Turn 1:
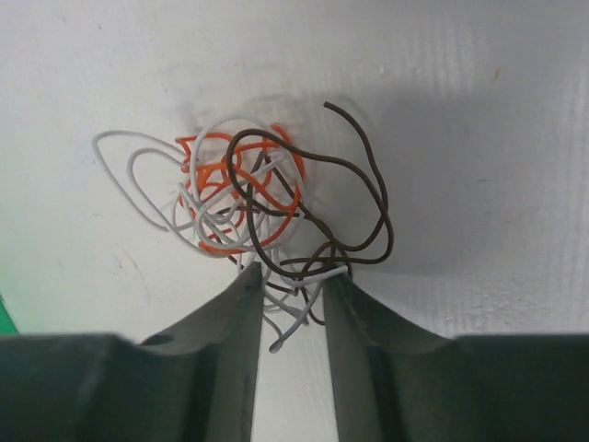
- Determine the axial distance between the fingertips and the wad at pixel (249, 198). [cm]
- 1.1 cm.
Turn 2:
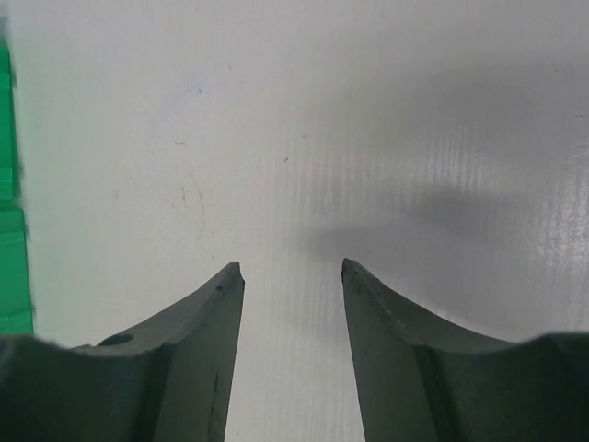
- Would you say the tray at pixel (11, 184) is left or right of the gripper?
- Left.
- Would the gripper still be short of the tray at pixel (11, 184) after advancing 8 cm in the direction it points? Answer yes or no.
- Yes.
